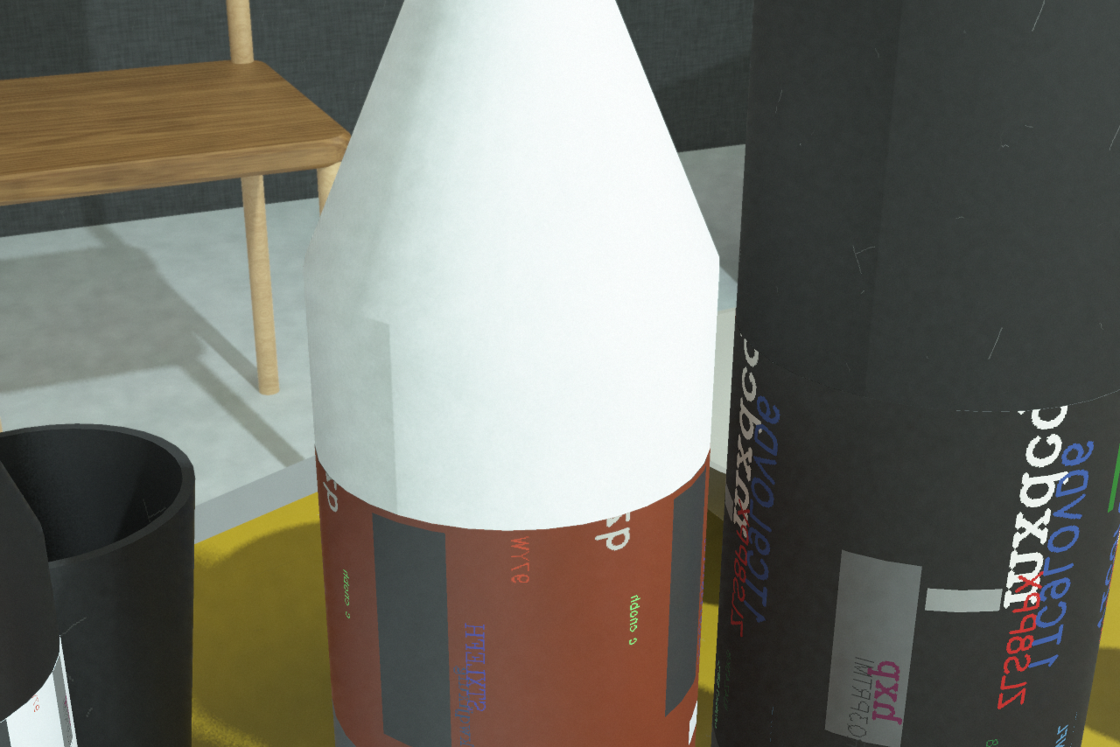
| true distance the point at 465,638 to the point at 1005,35 (inches) | 5.6 |
| distance camera to the point at 1005,35 (inches) | 10.3 |
| estimated depth of the point at 1084,108 (inches) | 10.5 |
